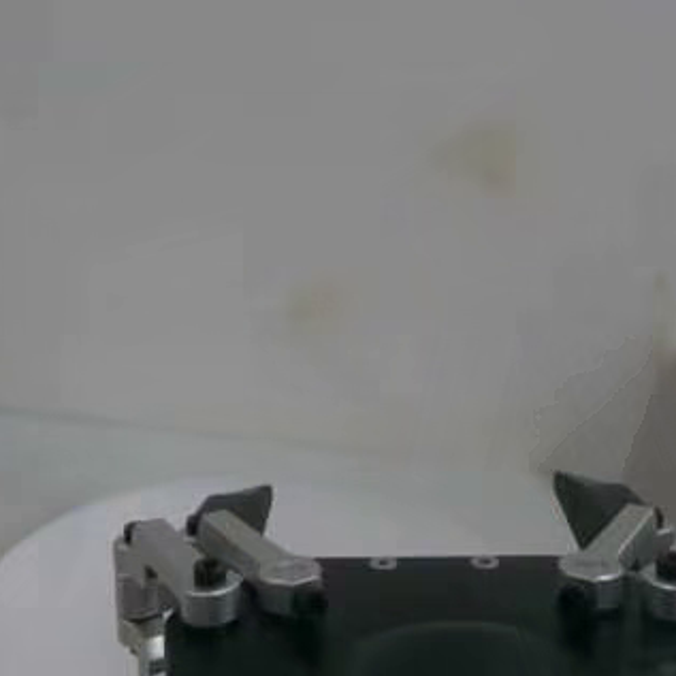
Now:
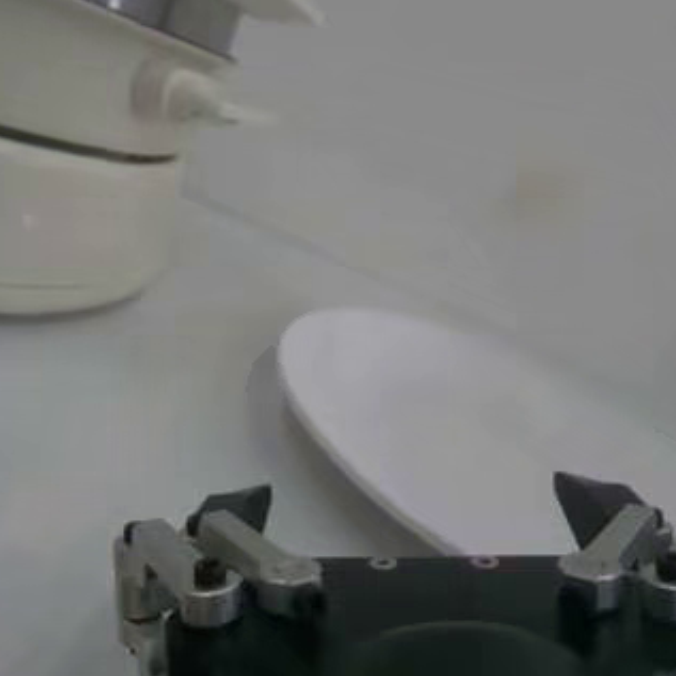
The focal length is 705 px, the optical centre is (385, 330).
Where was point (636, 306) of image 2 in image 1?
[442, 382]
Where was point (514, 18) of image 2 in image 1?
[237, 155]
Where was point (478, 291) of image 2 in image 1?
[288, 414]
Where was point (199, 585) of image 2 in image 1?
on the gripper
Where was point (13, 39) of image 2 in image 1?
out of view
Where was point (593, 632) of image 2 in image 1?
on the gripper
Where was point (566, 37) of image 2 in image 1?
[290, 159]
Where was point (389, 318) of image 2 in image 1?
[152, 494]
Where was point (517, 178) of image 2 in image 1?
[288, 298]
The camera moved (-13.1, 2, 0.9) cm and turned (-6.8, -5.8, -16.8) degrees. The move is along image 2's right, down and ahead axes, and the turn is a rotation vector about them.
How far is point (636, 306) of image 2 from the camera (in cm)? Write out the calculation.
Match in image 1: (442, 382)
Lens distortion: small
Corrected for the turn = (442, 382) rotated by (6.8, 5.8, 16.8) degrees = (508, 324)
Parallax in x = 508 - 636 = -128 px
Pixels from centre = 508 - 385 = 123 px
Depth = (focal length * move right - pixels from centre * move ahead) / parallax = (705 * (-13.1) - 123 * 0.9) / (-128) = (-9235.5 - 110.7) / (-128) = -9346.2 / (-128) = 73.0 cm
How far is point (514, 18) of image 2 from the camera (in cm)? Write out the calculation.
Match in image 1: (237, 155)
Lens distortion: small
Corrected for the turn = (237, 155) rotated by (6.8, 5.8, 16.8) degrees = (375, 40)
Parallax in x = 375 - 514 = -139 px
Pixels from centre = 375 - 385 = -10 px
Depth = (focal length * move right - pixels from centre * move ahead) / parallax = (705 * (-13.1) - (-10) * 0.9) / (-139) = (-9235.5 - (-9)) / (-139) = -9226.5 / (-139) = 66.4 cm
